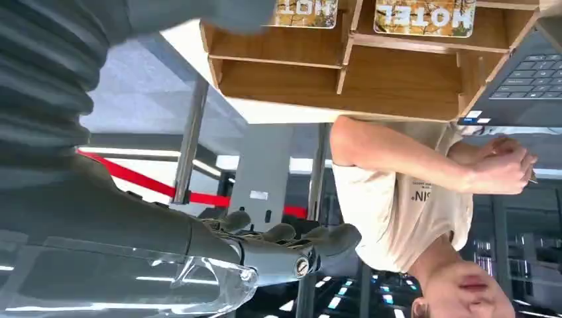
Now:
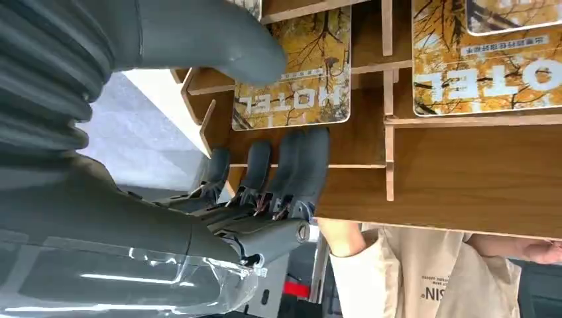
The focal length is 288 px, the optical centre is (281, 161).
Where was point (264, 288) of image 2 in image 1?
[266, 209]
